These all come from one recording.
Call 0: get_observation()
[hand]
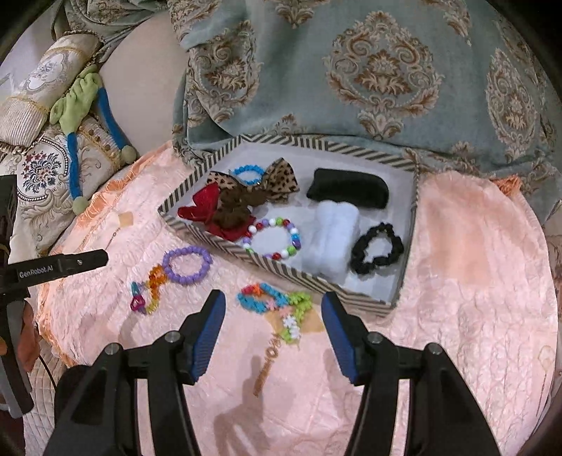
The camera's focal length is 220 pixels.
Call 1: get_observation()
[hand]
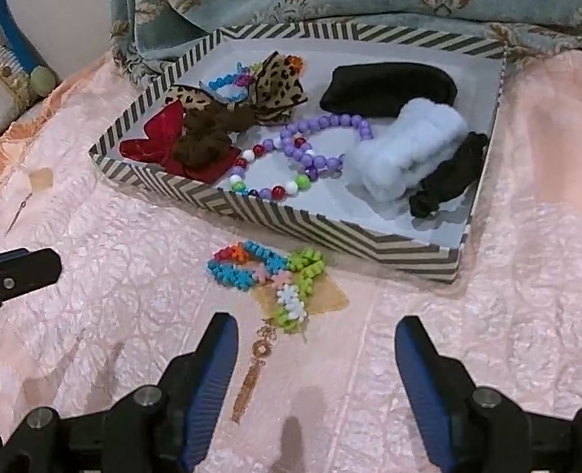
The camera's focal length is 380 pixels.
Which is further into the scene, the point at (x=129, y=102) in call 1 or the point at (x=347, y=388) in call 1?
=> The more distant is the point at (x=129, y=102) in call 1.
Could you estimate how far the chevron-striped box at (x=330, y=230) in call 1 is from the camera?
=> 20.3 cm or so.
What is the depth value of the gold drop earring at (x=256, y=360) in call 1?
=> It's roughly 19.3 cm from the lens.
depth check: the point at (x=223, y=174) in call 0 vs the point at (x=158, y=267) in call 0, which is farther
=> The point at (x=223, y=174) in call 0 sits farther back.
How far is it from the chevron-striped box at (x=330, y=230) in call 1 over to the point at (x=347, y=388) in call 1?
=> Close to 8.3 cm.
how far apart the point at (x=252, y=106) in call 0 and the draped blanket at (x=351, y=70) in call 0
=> 20.2 cm
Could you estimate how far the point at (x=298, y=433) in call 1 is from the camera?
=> Looks like 16.2 cm.
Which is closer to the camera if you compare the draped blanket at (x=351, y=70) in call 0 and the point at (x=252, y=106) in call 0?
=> Should be the draped blanket at (x=351, y=70) in call 0.
